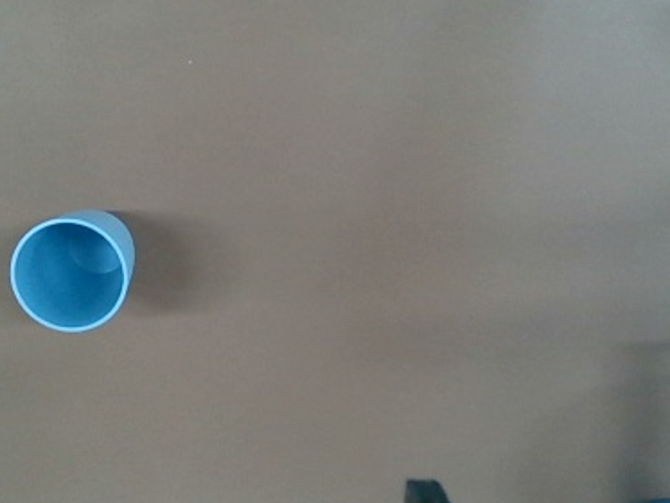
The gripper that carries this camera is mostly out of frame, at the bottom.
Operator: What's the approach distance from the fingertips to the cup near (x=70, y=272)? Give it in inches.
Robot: 15.3 in.
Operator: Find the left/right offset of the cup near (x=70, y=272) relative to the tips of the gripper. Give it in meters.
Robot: Left by 0.129 m.
